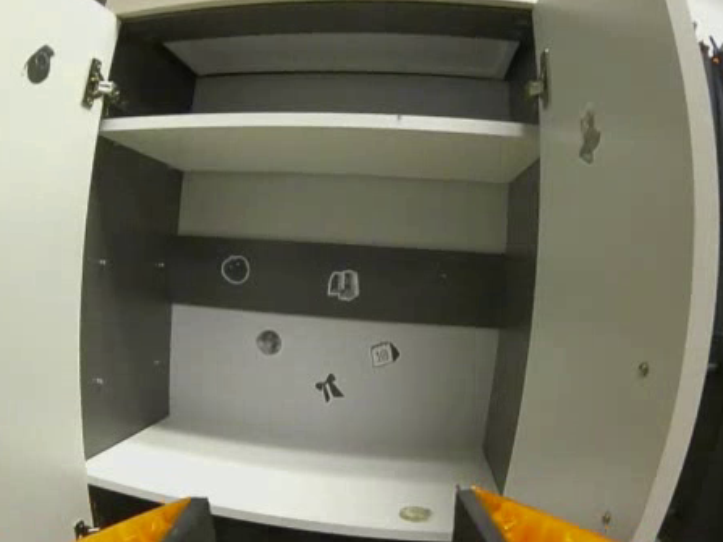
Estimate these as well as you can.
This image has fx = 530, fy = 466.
- Can you tell if point (23, 15) is closer to the camera than point (262, 460)?
= Yes
- Distance of the white bottom shelf at (296, 484) from camera < 30 cm?
= No
- If I'm looking through this camera, how far away is point (589, 290) (centimeters)? Digits only.
= 33.4
- How far away does point (29, 437) sit from the point where this was shot (centimeters)? Digits only.
= 41.5
- How far does point (400, 224) lie from the point of view of this shot (centimeters)? Digits only.
= 75.3
- From point (589, 290), how far is point (181, 133) (centimeters)? Digits only.
= 46.9
